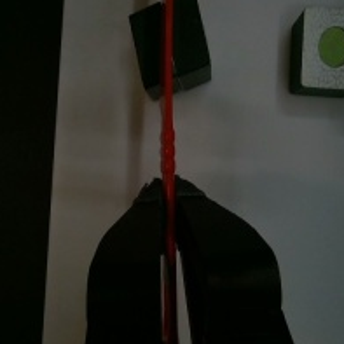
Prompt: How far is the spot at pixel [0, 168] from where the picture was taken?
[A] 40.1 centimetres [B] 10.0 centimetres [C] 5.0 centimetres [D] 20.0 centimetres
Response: [D] 20.0 centimetres

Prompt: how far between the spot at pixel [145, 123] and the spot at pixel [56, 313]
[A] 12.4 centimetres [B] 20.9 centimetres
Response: [A] 12.4 centimetres

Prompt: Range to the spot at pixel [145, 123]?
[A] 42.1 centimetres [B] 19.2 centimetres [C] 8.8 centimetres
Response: [B] 19.2 centimetres

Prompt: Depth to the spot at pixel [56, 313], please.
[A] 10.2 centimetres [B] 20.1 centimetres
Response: [B] 20.1 centimetres

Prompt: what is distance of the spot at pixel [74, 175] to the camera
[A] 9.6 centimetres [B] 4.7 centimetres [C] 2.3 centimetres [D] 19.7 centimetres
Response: [D] 19.7 centimetres

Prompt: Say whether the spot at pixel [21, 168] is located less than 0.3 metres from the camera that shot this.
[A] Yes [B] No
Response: [A] Yes

